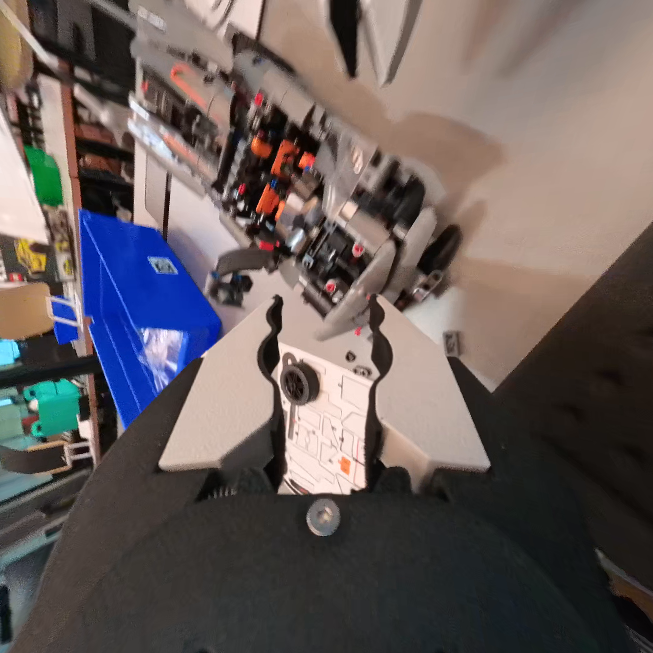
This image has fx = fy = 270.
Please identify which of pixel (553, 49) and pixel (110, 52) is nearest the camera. pixel (553, 49)
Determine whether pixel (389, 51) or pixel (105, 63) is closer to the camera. pixel (389, 51)
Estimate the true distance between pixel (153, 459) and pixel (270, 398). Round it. 1 inch
